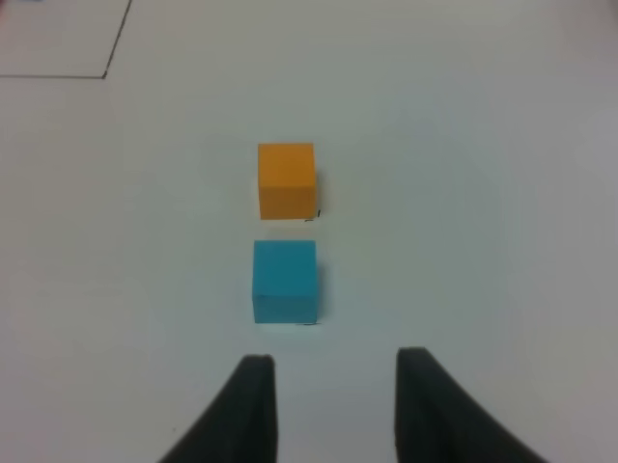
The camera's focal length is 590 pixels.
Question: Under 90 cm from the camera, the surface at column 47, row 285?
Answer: Yes

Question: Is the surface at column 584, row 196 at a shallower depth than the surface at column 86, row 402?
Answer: No

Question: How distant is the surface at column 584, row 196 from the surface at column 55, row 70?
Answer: 45.8 cm

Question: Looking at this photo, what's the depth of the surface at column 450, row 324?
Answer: 39.6 cm

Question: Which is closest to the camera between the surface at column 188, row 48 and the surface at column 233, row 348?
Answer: The surface at column 233, row 348

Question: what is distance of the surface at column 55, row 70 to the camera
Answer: 52.5 cm

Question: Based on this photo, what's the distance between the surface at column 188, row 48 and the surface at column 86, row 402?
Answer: 33.3 cm

